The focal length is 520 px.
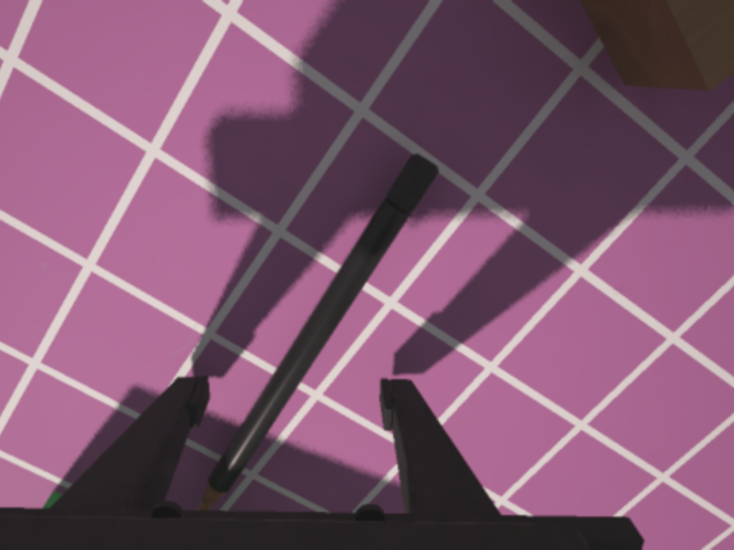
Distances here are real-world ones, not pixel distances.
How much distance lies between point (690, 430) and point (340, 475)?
0.11 metres

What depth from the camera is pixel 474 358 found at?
154 millimetres

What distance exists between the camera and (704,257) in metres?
0.15

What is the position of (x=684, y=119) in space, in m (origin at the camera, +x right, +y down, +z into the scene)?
(0.076, -0.038, 0.133)

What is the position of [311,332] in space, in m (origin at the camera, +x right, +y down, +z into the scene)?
(-0.015, 0.015, 0.138)

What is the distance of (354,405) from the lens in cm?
15.7

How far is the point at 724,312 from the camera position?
0.506 feet

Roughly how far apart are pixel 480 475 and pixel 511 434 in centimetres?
1.8

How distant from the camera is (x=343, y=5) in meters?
0.12

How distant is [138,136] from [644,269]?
0.448 feet

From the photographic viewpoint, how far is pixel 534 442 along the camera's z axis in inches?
6.57

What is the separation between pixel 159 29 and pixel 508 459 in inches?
6.13

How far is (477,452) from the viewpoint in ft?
0.55

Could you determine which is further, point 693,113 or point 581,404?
point 581,404

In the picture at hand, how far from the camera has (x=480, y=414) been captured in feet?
0.53
